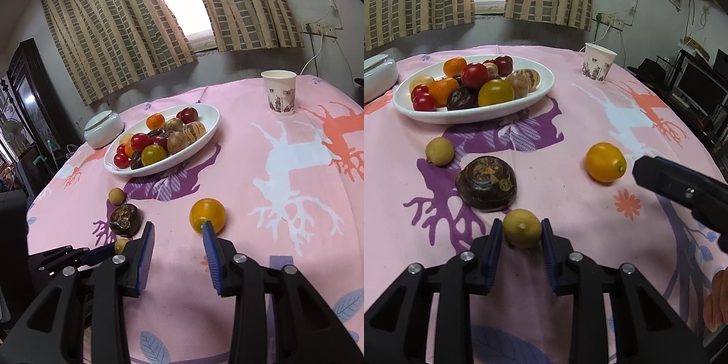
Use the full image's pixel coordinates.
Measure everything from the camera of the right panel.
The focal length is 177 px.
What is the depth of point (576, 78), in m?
0.32
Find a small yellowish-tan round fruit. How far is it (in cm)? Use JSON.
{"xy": [522, 228], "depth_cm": 10.5}
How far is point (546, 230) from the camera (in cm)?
10.6
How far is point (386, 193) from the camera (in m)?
0.13
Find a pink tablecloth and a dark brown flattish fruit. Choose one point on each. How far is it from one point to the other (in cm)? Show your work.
Pink tablecloth: pixel (377, 183), depth ≈ 13.7 cm
Dark brown flattish fruit: pixel (486, 184), depth ≈ 11.9 cm
Offset in the image plane ≈ 12.3 cm
Depth offset = 13.7 − 11.9 = 1.8 cm
Straight-line distance = √(offset in the image plane² + depth offset²) = √(12.3² + 1.8²) = 12.4 cm
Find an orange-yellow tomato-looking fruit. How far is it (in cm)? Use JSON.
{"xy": [605, 162], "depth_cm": 14.1}
